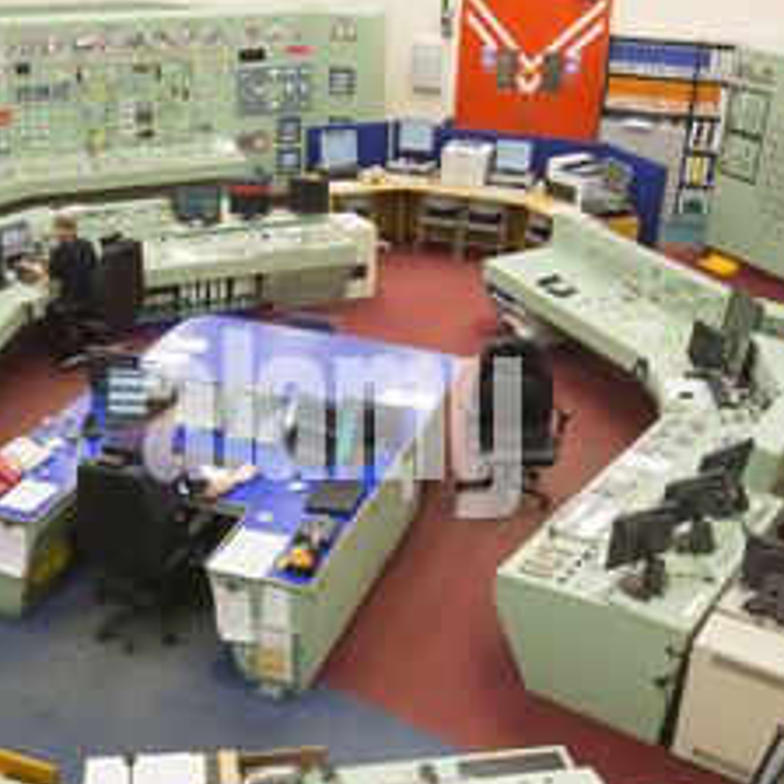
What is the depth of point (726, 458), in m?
5.471
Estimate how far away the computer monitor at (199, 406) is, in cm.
648.0
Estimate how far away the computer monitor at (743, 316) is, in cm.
703.5
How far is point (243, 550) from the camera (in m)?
5.404
